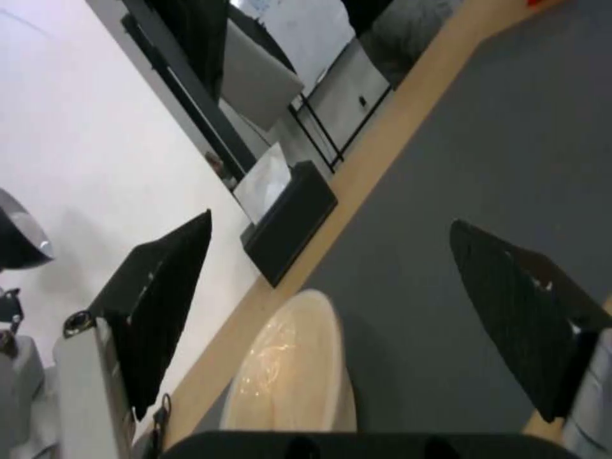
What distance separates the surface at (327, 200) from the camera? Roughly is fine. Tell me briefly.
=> The scene depth at the surface at (327, 200) is 66 centimeters.
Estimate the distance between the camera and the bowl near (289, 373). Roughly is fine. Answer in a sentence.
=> In camera coordinates, the bowl near (289, 373) has a depth of 34 centimeters.
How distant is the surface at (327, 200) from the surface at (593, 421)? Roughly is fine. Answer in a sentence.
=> The actual distance between the surface at (593, 421) and the surface at (327, 200) is close to 59 centimeters.
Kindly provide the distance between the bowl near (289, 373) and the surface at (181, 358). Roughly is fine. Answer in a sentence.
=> The actual distance between the bowl near (289, 373) and the surface at (181, 358) is close to 51 centimeters.
